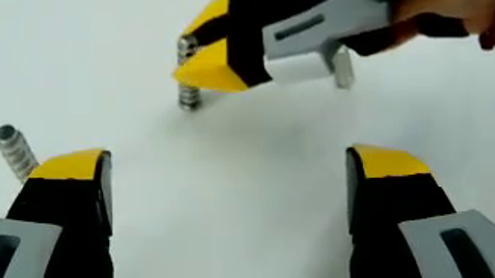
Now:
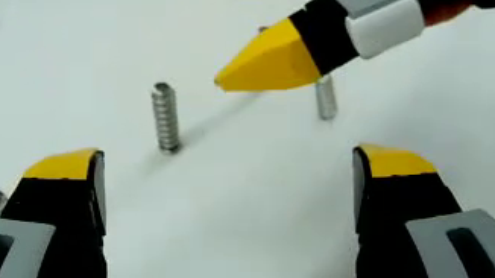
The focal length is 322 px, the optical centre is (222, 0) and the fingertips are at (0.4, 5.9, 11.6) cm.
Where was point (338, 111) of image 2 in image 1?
[355, 79]
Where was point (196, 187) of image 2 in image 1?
[208, 157]
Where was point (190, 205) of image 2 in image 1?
[201, 176]
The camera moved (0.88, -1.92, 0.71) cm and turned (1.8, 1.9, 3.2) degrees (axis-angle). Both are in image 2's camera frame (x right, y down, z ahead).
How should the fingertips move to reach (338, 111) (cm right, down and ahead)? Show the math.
Match in image 1: (355, 79)
Lens distortion: too large to triangulate
Depth by eye ≈ 24.8 cm
Right of the camera ≈ 9.8 cm
Down from the camera ≈ 9.4 cm
Offset = (right, down, depth) - fingertips = (9.8, 9.4, 24.8) - (0.4, 5.9, 11.6) = (9.4, 3.5, 13.2) cm
Would the fingertips close on that exact spot? no
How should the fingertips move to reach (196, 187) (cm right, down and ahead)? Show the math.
Match in image 1: (208, 157)
Lens distortion: too large to triangulate
Depth by eye ≈ 18.4 cm
Right of the camera ≈ -1.7 cm
Down from the camera ≈ 12.2 cm
Offset = (right, down, depth) - fingertips = (-1.7, 12.2, 18.4) - (0.4, 5.9, 11.6) = (-2.1, 6.3, 6.8) cm
Would the fingertips close on that exact spot? no
